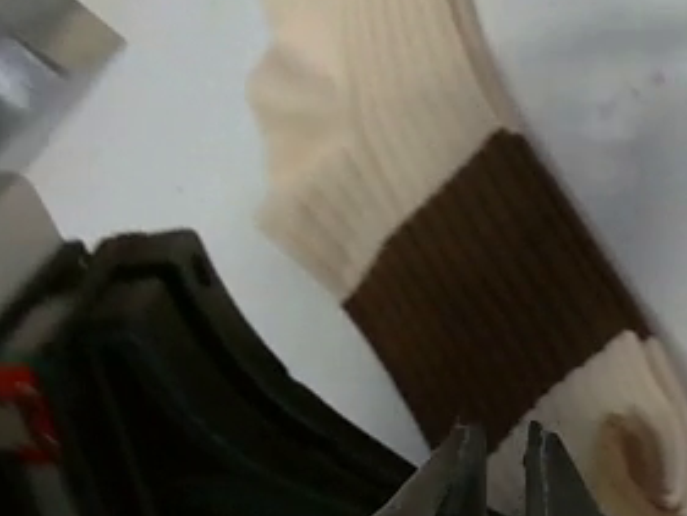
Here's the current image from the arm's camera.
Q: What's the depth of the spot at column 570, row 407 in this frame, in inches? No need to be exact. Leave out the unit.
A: 9
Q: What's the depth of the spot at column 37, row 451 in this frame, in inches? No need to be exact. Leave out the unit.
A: 7
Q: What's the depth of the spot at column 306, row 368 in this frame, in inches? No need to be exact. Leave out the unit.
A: 13
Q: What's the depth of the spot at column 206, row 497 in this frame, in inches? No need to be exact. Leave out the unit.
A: 8
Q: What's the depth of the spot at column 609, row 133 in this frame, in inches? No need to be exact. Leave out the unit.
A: 9
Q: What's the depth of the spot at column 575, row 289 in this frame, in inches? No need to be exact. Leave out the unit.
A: 9
